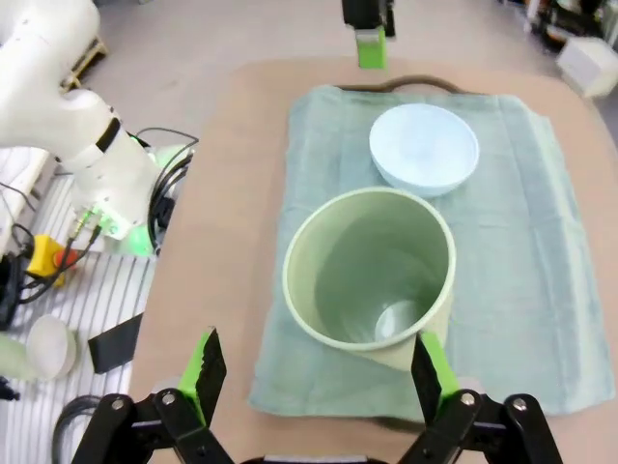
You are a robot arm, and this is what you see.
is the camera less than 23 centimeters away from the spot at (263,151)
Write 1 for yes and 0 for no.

0

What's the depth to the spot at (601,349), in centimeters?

25.7 centimeters, roughly.

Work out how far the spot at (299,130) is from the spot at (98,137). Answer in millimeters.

Best guess: 288 millimeters.

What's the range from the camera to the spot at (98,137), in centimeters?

Roughly 41.6 centimeters from the viewpoint.

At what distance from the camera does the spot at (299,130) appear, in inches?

Roughly 15.9 inches from the viewpoint.

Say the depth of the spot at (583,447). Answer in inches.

8.7 inches or so.

